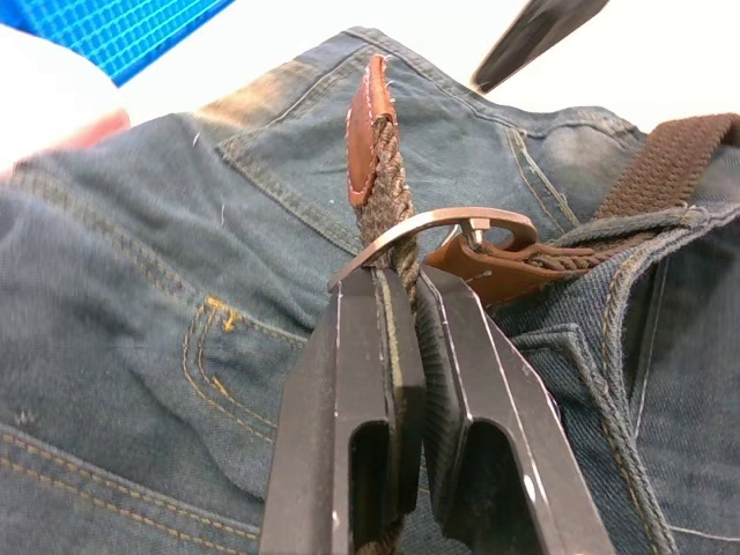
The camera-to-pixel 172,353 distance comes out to one hundred fifty-eight millimetres.
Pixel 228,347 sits one hundred sixty-seven millimetres from the camera.
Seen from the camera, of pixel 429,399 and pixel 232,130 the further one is pixel 232,130.
